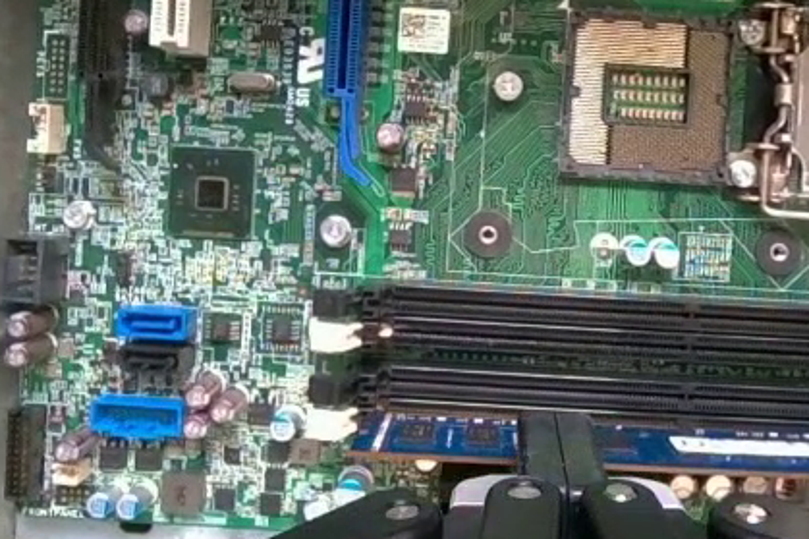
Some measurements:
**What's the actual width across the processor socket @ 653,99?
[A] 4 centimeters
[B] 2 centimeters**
[A]

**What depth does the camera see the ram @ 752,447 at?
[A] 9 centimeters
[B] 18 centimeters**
[B]

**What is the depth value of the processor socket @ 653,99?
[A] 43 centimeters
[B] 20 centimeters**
[B]

